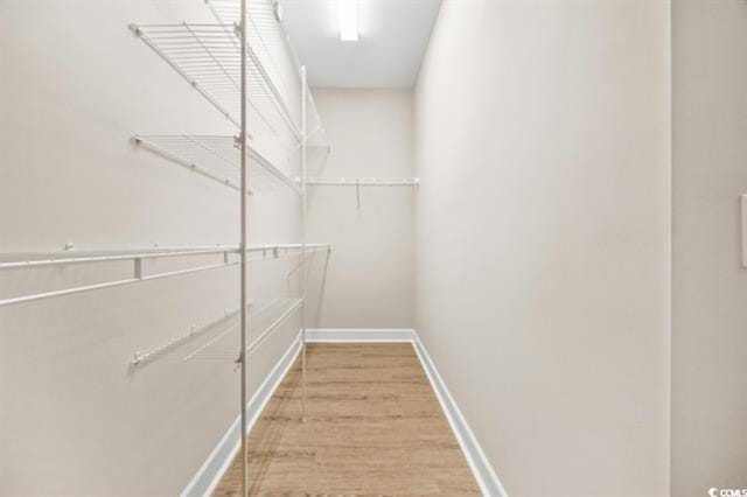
the white closet rod at (363, 181) measured length (metres)	1.1
object length the white baseboard trim at (360, 335) (metres)	1.0
camera range to the white closet rod at (363, 181) (metres)	4.0
direct distance the white baseboard trim at (360, 335)–the white closet rod at (363, 181) (metres)	1.5
